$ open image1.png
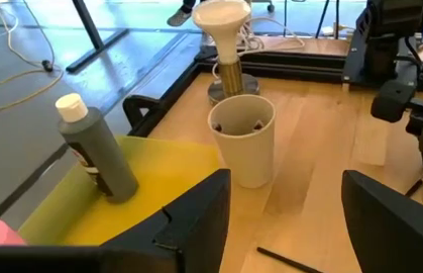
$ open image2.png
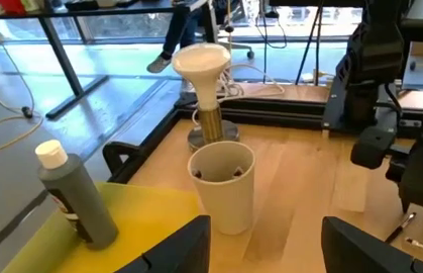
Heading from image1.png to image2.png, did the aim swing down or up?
Up
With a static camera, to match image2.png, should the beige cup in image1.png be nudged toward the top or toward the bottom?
Toward the bottom
